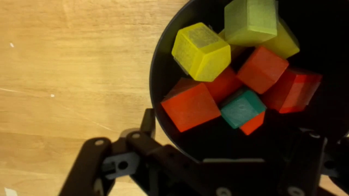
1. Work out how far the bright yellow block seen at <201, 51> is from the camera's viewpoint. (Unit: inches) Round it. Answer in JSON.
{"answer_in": 6}
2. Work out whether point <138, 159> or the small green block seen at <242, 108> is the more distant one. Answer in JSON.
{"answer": "small green block seen at <242, 108>"}
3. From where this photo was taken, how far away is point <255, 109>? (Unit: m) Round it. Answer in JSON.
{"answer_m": 0.19}
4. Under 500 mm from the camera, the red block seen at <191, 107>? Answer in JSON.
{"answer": true}
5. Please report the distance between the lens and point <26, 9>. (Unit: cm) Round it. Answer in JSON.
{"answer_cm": 23}
